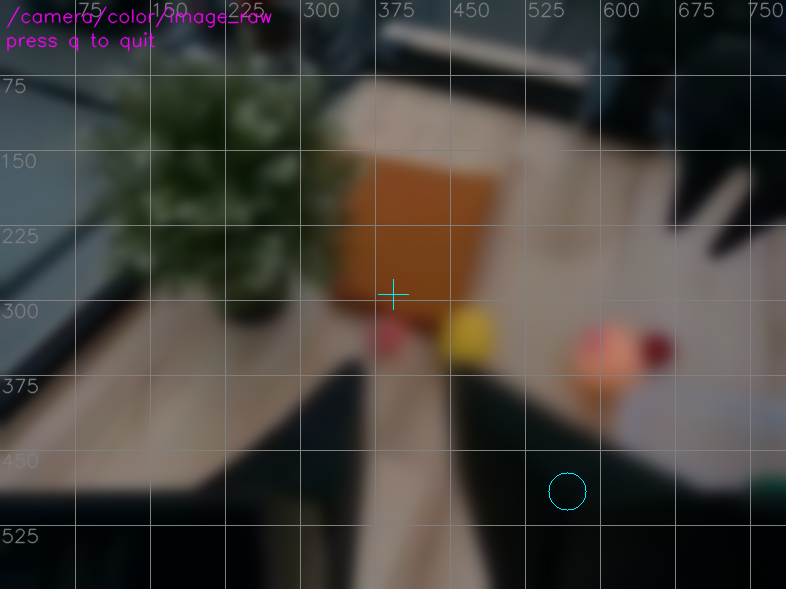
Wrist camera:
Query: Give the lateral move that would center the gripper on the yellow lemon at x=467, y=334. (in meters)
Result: Right: 0.072 m.
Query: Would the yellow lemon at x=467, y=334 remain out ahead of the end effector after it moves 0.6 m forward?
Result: No.
